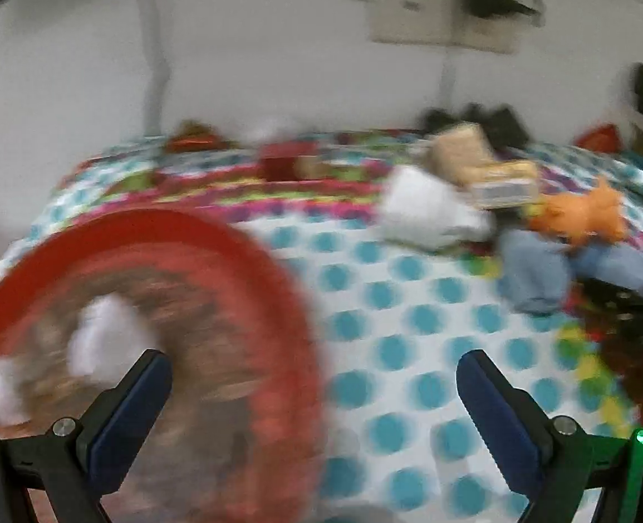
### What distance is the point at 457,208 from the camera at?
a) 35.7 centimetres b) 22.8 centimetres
b

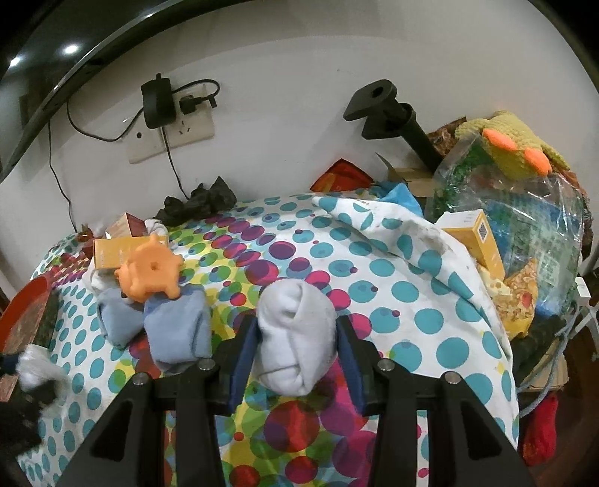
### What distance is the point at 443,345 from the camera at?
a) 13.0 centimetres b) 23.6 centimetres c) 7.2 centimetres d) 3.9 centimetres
a

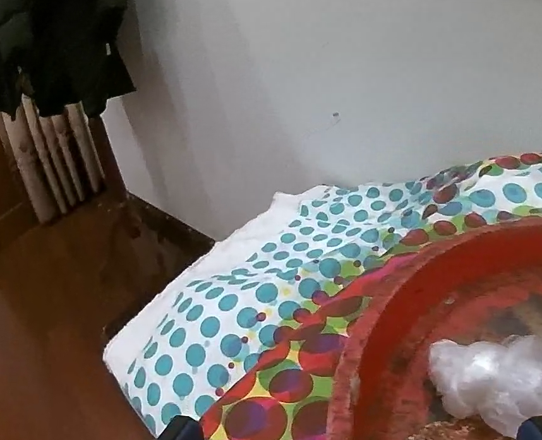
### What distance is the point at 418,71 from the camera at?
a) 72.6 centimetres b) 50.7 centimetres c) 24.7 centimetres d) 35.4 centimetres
b

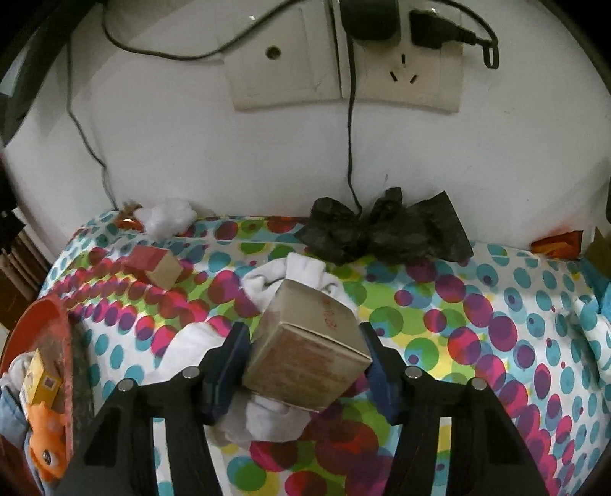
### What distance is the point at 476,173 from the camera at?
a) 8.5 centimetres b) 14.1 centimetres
b

